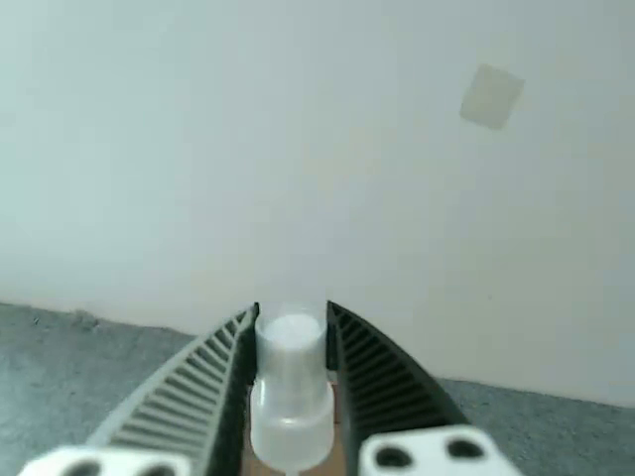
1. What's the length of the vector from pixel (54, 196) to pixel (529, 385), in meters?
0.677
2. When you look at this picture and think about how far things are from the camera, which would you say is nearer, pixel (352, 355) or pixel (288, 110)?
pixel (352, 355)
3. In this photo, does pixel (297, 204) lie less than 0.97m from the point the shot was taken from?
yes
